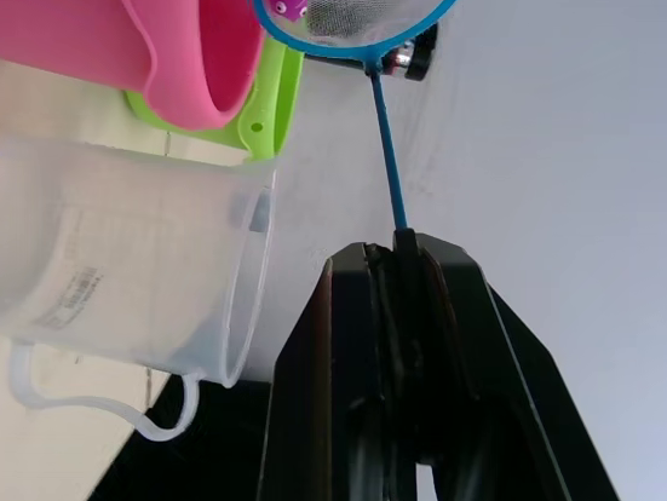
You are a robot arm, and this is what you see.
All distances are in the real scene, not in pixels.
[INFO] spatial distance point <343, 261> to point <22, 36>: 134 mm
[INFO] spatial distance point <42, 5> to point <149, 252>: 85 mm
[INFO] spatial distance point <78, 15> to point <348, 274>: 115 mm
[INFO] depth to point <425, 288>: 74 mm
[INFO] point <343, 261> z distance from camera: 80 mm
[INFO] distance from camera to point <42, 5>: 129 mm
